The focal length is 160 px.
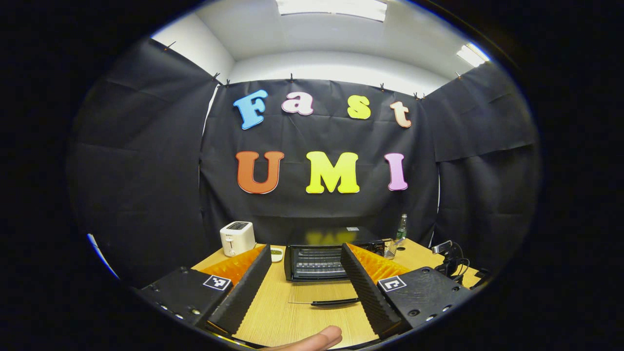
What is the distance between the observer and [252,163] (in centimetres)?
89.0

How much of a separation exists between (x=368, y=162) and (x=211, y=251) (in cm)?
125.2

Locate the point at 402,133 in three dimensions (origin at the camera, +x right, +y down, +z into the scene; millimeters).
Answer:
(686, -385, 961)

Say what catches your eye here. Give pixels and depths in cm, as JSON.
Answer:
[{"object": "white toaster", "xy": [237, 238], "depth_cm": 55.0}]

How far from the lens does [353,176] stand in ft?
3.001

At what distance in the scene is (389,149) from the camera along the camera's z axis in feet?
3.105

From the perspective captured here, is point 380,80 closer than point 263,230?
No

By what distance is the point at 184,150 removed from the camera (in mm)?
672

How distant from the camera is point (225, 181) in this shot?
856 millimetres

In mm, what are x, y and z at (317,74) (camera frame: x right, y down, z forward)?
(69, -1034, 1065)

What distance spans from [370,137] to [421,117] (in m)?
0.607

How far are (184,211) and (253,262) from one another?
0.876 m

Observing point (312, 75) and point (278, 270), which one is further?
point (312, 75)

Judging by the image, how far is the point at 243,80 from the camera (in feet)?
3.378

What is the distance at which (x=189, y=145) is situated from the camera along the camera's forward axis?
713 millimetres

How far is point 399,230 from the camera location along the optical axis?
0.674m

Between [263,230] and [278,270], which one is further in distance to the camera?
[263,230]

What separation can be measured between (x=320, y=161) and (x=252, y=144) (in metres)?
0.442
